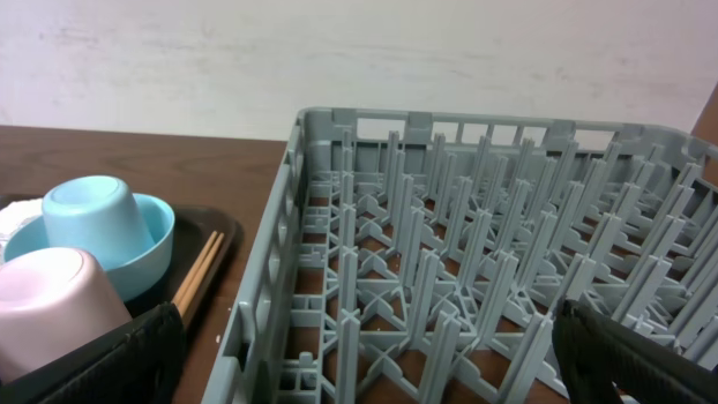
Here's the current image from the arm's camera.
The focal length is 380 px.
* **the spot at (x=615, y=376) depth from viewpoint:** 7.0 cm
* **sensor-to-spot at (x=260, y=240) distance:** 22.7 cm
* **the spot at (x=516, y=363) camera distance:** 21.7 cm
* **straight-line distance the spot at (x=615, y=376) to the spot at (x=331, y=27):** 53.6 cm
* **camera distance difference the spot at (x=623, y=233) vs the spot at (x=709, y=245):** 7.9 cm
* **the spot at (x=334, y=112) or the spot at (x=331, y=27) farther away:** The spot at (x=331, y=27)
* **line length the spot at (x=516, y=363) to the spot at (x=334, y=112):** 32.7 cm
